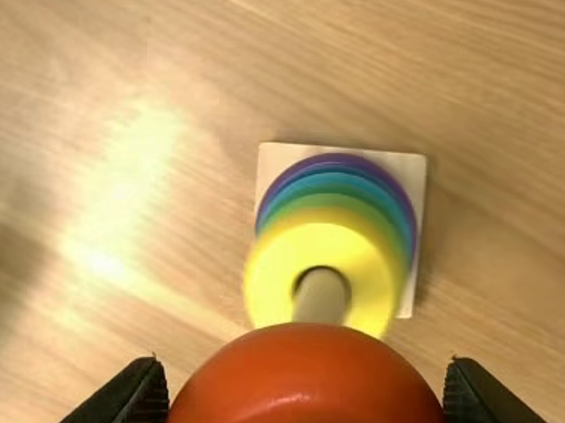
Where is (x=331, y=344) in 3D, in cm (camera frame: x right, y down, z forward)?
(0.7, 1.9, 8.4)

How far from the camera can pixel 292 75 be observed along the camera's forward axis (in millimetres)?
304

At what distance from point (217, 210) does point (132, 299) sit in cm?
7.0

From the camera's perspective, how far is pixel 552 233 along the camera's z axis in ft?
0.982

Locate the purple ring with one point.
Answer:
[334, 159]

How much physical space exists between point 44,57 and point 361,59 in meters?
0.173

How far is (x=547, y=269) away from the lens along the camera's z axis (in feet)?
0.991

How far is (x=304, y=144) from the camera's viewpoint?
28.9 cm

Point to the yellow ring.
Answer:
(356, 254)

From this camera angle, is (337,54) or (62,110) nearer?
(337,54)

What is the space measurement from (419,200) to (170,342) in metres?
0.160

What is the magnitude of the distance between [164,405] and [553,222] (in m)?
0.261

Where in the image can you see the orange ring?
[301, 393]

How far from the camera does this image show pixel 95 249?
33.2 centimetres

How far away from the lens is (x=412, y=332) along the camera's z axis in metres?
0.316

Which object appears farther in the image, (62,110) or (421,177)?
(62,110)

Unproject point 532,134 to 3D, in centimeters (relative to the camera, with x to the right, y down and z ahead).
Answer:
(12.9, -4.0, 29.3)

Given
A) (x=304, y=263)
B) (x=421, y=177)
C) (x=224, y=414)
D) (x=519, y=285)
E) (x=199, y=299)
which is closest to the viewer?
(x=224, y=414)

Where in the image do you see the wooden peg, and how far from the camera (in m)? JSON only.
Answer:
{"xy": [320, 299], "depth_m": 0.168}

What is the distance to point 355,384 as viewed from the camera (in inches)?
3.14

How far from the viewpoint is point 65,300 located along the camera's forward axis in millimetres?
338
